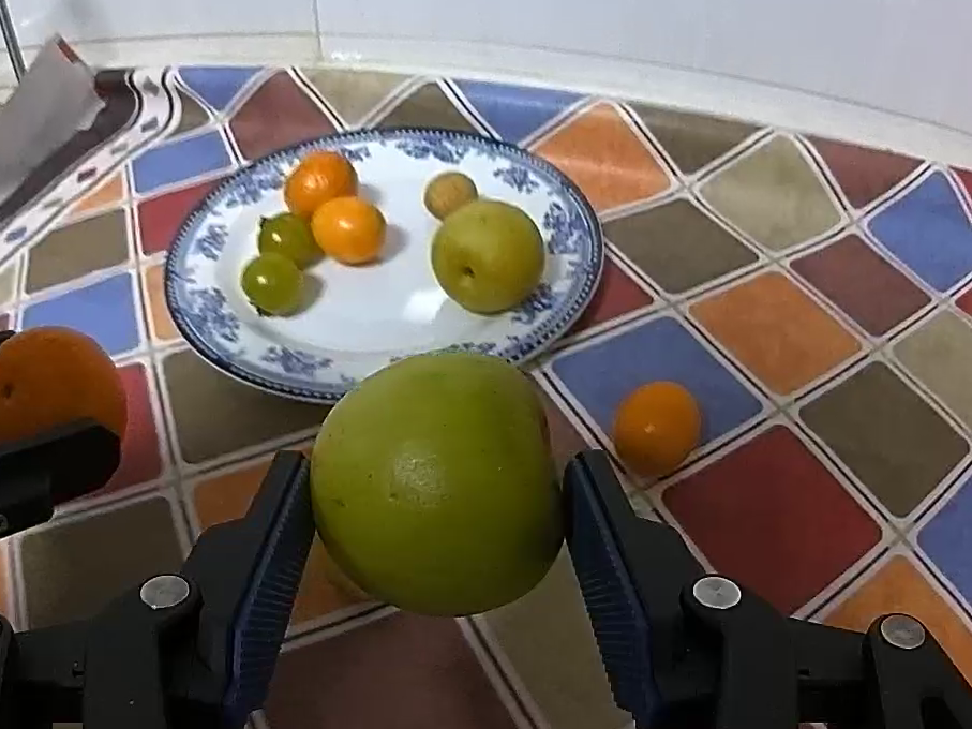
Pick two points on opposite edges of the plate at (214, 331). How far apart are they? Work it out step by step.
Actual span ≈ 21.7 cm
Edges: (166, 303), (593, 214)
Apparent span = √((593 − 166)² + (303 − 214)²) = 436 px
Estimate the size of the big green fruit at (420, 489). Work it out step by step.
Actual span ≈ 4.2 cm
Edges: (313, 510), (557, 464)
Apparent span = √((557 − 313)² + (510 − 464)²) = 248 px
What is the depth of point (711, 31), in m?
0.354
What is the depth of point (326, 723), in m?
0.164
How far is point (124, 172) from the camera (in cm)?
42.2
